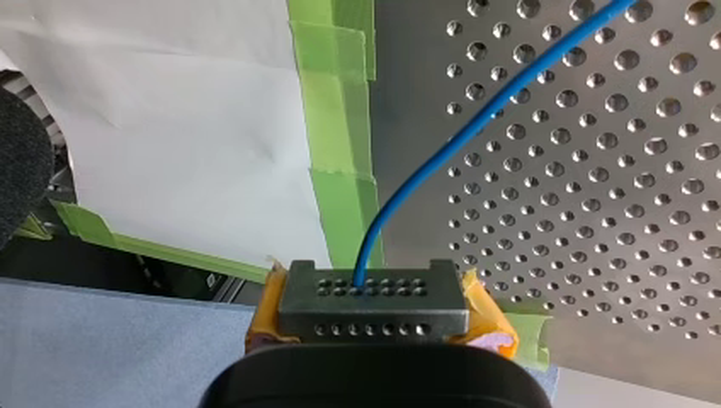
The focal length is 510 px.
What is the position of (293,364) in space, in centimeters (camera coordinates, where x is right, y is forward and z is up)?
(-1.0, 7.0, -2.0)

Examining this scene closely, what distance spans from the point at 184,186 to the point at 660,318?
0.339 m

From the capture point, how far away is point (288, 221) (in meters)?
0.373

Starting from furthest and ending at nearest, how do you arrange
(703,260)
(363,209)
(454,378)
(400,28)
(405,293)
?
(363,209) → (703,260) → (400,28) → (405,293) → (454,378)

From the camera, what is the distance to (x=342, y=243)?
368mm

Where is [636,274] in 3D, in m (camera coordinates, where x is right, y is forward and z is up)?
(0.155, 0.291, -0.032)

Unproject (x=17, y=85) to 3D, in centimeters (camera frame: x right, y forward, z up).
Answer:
(-28.1, 41.8, 10.8)

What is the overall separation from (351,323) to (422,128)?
0.185m

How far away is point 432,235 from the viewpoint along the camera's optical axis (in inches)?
12.91

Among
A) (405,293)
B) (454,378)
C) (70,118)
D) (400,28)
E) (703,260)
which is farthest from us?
(70,118)

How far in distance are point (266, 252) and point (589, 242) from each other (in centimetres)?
24.3

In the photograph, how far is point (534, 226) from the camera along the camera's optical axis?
292 mm

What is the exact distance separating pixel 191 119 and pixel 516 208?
8.46 inches

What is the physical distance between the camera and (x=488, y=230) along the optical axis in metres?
0.310

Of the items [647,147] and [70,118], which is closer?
[647,147]

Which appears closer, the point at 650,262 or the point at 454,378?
the point at 454,378

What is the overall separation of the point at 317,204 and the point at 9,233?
24.7 centimetres

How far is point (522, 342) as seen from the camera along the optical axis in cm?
35.1

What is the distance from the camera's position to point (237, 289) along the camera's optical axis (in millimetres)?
1012

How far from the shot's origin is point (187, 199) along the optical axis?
406mm

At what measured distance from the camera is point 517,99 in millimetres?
242

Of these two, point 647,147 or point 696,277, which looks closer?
point 647,147

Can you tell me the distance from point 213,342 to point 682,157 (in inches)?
15.67
